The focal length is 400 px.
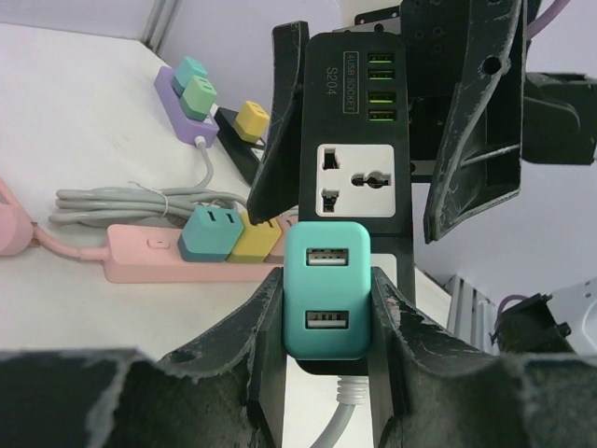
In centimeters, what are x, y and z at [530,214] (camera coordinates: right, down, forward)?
(38.6, -1.6, 63.6)

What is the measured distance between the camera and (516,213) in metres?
0.644

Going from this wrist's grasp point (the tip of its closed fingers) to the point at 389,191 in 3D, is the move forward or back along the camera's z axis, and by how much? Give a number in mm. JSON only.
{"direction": "forward", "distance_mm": 19}

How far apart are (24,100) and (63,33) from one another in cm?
22.0

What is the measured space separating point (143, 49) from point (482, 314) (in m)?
0.737

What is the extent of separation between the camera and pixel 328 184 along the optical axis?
17.1 centimetres

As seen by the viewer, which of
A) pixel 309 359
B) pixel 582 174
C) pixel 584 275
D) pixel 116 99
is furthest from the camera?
pixel 584 275

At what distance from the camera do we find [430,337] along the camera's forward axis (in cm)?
8.0

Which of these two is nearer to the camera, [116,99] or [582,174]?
[116,99]

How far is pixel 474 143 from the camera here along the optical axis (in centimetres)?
18.0

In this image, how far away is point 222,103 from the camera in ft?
2.606

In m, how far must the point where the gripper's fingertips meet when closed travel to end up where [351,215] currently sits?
0.031

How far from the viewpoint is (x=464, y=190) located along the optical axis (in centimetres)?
17.5

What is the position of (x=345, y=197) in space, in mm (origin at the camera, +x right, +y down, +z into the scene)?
(20, -11, 169)

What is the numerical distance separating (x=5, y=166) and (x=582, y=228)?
0.754 meters

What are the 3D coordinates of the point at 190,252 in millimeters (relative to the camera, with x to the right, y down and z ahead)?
(-90, 24, 350)

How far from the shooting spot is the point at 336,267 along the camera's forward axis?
0.115 m

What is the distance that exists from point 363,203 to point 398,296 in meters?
0.066

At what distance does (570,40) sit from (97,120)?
635 mm

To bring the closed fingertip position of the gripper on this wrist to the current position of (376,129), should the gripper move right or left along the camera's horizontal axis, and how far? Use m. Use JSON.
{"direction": "right", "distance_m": 0.023}

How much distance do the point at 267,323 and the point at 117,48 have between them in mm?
707

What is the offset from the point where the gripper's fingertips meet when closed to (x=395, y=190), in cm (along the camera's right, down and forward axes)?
(2.9, -3.3, 1.9)

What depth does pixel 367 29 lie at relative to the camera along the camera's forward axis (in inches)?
8.87

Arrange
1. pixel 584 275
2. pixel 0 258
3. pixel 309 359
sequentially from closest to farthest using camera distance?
pixel 309 359 < pixel 0 258 < pixel 584 275

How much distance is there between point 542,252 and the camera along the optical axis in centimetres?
64.7

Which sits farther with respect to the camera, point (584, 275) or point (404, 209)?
point (584, 275)
